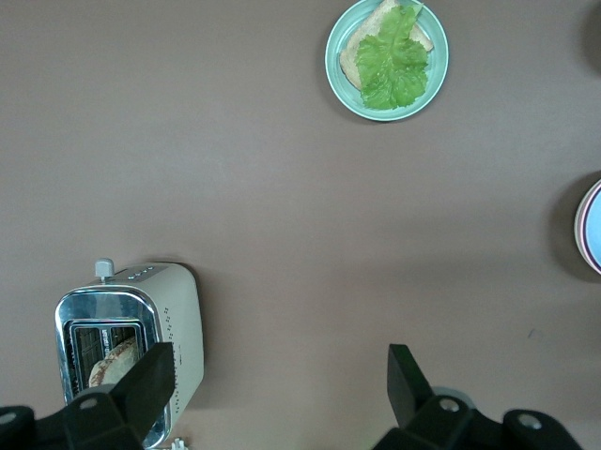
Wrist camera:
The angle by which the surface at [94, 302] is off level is 0 deg.
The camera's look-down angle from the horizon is 83 deg.
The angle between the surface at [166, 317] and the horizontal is 88 deg.
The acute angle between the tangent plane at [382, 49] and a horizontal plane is 8 deg.
